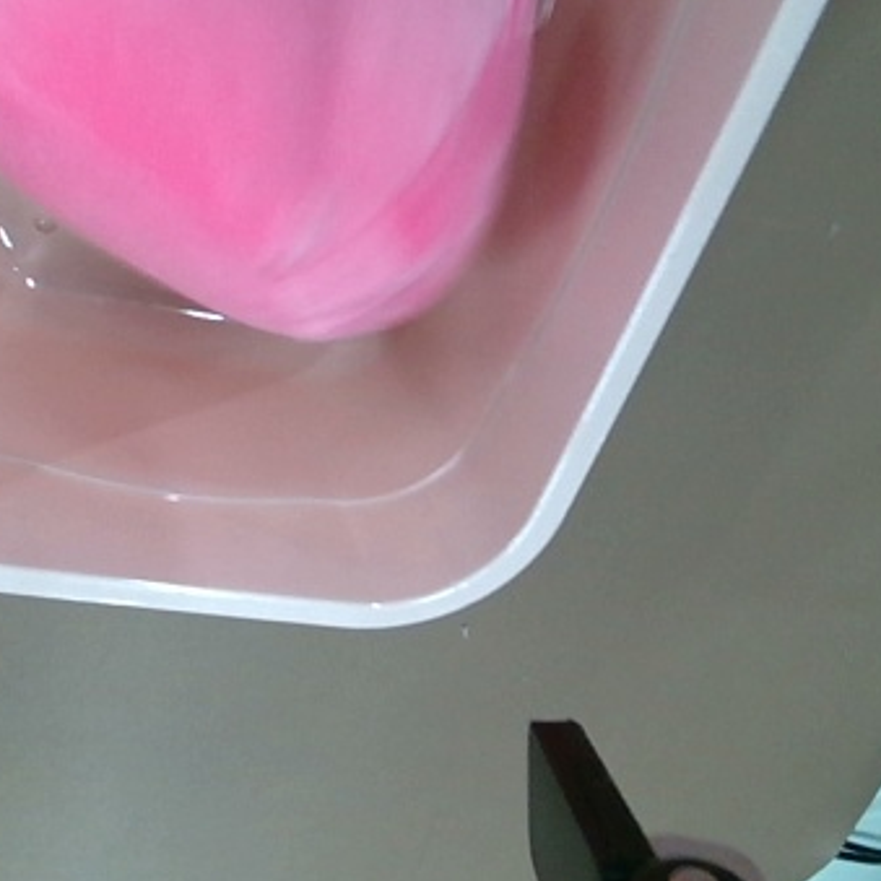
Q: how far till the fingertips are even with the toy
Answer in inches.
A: 4.2 in.
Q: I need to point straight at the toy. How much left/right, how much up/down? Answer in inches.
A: Left: 0.4 in / up: 5.3 in.
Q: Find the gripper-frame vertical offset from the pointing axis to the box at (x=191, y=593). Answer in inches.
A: Down: 1.0 in.
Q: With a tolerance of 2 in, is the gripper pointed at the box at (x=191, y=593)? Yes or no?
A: Yes.
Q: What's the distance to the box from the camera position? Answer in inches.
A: 12.4 in.
